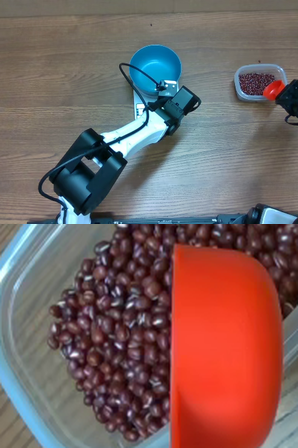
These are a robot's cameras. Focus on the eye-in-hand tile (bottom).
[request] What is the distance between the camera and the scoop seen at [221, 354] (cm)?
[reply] 12.6 centimeters.
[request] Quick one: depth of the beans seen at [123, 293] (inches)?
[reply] 9.3 inches.
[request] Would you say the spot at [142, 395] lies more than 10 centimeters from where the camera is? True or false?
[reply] True.
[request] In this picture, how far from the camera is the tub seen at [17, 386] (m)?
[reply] 0.225 meters.
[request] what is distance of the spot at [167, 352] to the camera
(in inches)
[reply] 8.6 inches.
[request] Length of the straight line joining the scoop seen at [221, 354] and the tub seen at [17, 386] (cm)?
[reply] 12.7 centimeters.
